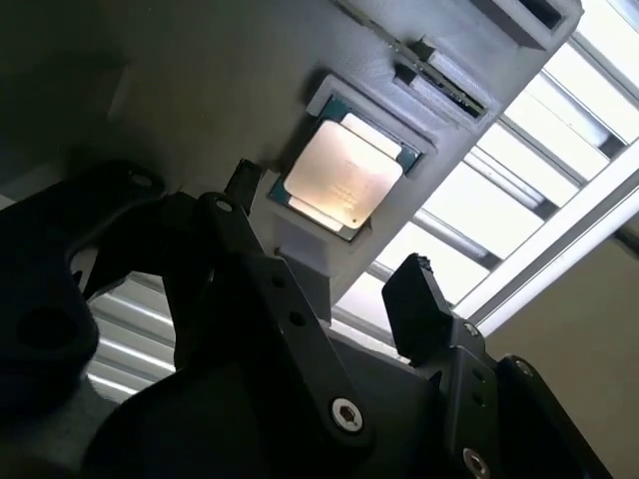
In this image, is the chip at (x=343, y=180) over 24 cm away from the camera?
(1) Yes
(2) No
2
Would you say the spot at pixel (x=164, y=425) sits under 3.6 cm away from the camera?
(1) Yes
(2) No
2
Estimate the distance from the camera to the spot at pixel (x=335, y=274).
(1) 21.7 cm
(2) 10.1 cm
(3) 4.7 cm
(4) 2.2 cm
1
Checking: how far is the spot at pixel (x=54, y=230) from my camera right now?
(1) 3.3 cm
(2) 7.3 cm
2
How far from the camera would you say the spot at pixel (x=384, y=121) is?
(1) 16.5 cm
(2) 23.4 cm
1
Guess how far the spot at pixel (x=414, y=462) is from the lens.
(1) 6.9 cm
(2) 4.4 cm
1
